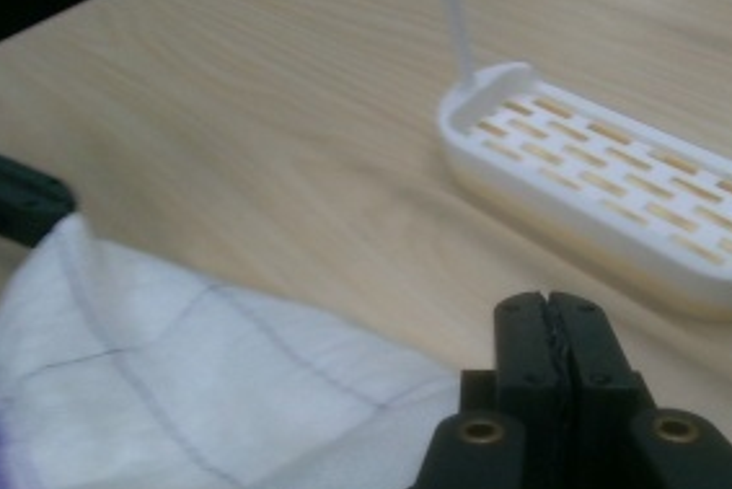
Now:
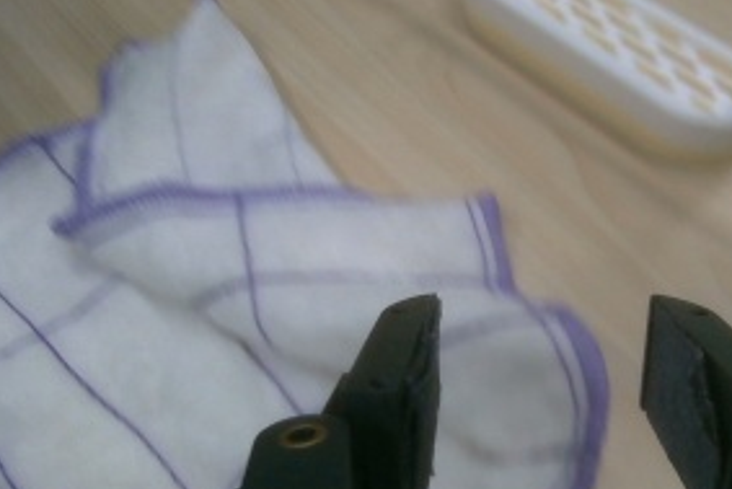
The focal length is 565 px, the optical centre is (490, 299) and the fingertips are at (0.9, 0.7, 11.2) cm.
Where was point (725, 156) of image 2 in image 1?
out of view
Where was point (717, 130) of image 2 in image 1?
out of view
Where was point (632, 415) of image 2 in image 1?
out of view
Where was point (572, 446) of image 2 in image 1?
out of view
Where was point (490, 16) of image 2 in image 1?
[482, 178]
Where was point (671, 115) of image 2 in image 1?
[699, 272]
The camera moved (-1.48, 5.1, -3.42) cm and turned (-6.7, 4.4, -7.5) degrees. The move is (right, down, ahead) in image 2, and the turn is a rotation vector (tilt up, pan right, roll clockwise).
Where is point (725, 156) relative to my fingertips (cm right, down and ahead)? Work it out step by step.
In image 1: out of view, so can't triangulate
Estimated depth ≈ 23.3 cm
Right of the camera = (x - centre x) × depth / focal length = (725 - 490) × 23.3 / 565 = 9.7 cm
Down from the camera = (y - centre y) × depth / focal length = (156 - 299) × 23.3 / 565 = -5.9 cm
From the fingertips = (right, down, depth) - fingertips = (9.7, -5.9, 23.3) - (0.9, 0.7, 11.2) = (8.8, -6.6, 12.1) cm
Would closing now pinch that exact spot? no
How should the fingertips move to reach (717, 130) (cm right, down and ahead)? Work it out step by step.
In image 1: out of view, so can't triangulate
Estimated depth ≈ 21.9 cm
Right of the camera = (x - centre x) × depth / focal length = (717 - 490) × 21.9 / 565 = 8.8 cm
Down from the camera = (y - centre y) × depth / focal length = (130 - 299) × 21.9 / 565 = -6.6 cm
From the fingertips = (right, down, depth) - fingertips = (8.8, -6.6, 21.9) - (0.9, 0.7, 11.2) = (7.9, -7.3, 10.7) cm
Would closing now pinch that exact spot? no
